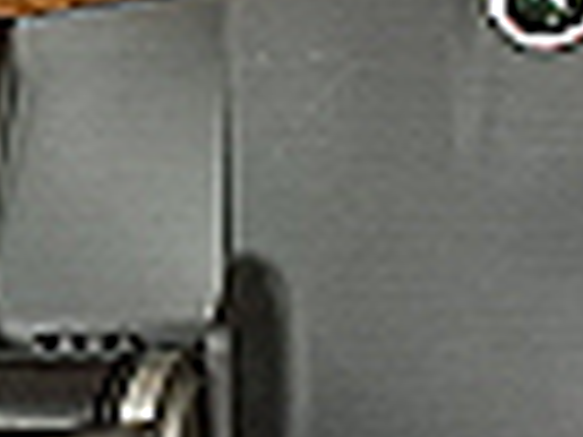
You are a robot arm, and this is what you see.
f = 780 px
- How far from the surface at x=278, y=252 is the surface at x=312, y=29? Use cm. Use a full sentence.
- Going straight from the surface at x=312, y=29 to the surface at x=278, y=252 covers 12.6 cm.
- Estimate the distance between the camera and the surface at x=72, y=218. Use cm. Use a full sentence.
- The distance from the camera to the surface at x=72, y=218 is 48.9 cm.
- Give me the depth of the surface at x=278, y=252. Use cm. Use a full sentence.
- From where the picture was taken, the surface at x=278, y=252 is about 40.9 cm away.
- I want to know how far the surface at x=312, y=29 is from the camera. Use cm. Use a full sentence.
- Seen from the camera, the surface at x=312, y=29 lies at a depth of 43.2 cm.
- Is the surface at x=570, y=141 less than 21 cm from the camera? (Y/N)
- N
- Compute the norm of the vector from the surface at x=270, y=175 to the surface at x=570, y=141. Use cm. Use a full sentence.
- Measured point to point, the surface at x=270, y=175 and the surface at x=570, y=141 are 15.0 cm apart.
- For the surface at x=141, y=389 and the surface at x=47, y=312, which is farther from the camera? Use a full sentence.
- Of the two, the surface at x=141, y=389 and the surface at x=47, y=312, the farther is the surface at x=47, y=312.
- What's the z-distance of the surface at x=270, y=175 from the camera? Use cm. Use a full sentence.
- Seen from the camera, the surface at x=270, y=175 lies at a depth of 42.0 cm.
